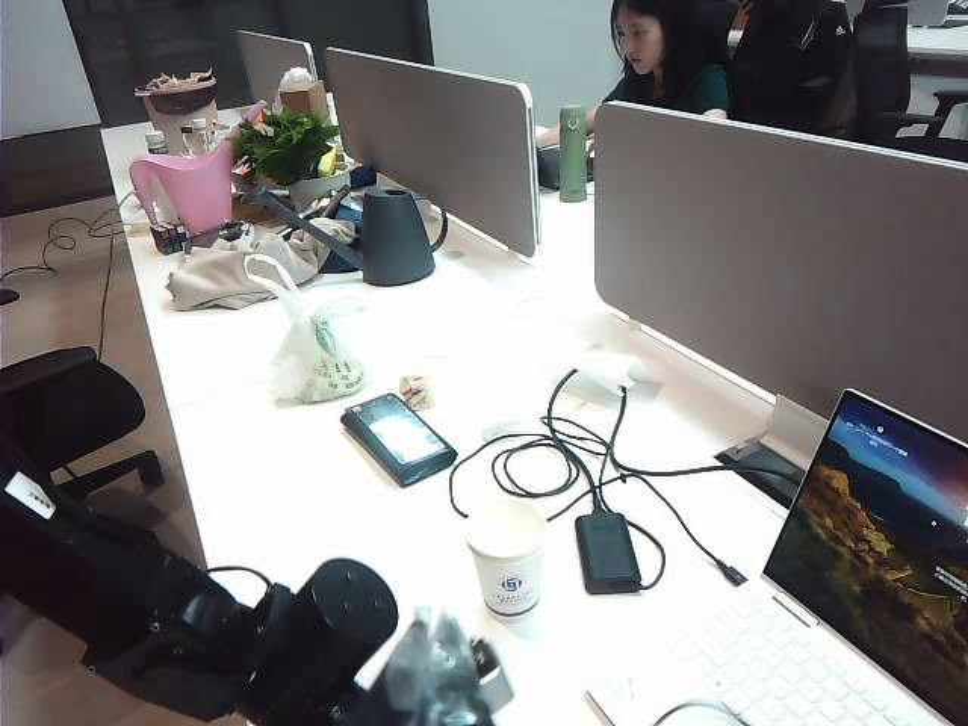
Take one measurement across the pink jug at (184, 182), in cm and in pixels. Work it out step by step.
Real size: about 17.0 cm
Edges: (179, 156), (194, 233)
Size in pixels = sqrt((194 - 179)^2 + (233 - 156)^2) = 78 px
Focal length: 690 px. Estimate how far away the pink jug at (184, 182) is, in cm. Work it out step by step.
Distance from the camera = focal length * real size / size in pixels = 690 * 17.0 / 78 = 150.4 cm
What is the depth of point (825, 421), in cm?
78.4
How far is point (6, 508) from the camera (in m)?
0.351
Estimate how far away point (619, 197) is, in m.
1.033
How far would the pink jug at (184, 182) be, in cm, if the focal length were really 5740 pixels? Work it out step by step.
Distance from the camera = focal length * real size / size in pixels = 5740 * 17.0 / 78 = 1251.0 cm
